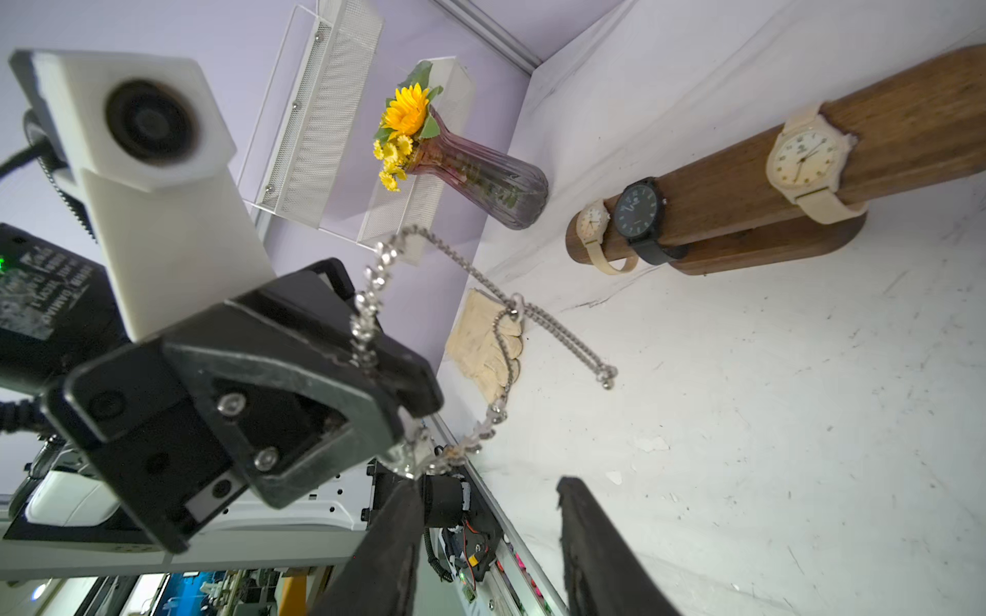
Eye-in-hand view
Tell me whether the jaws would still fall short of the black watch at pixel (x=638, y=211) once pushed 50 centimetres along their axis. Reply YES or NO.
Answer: NO
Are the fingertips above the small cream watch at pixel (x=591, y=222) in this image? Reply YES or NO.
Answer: NO
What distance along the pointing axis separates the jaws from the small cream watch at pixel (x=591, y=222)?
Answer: approx. 24.2 centimetres
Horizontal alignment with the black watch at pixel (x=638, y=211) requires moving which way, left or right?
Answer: right
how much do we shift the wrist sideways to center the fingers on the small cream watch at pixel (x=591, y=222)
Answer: right 9.0 centimetres
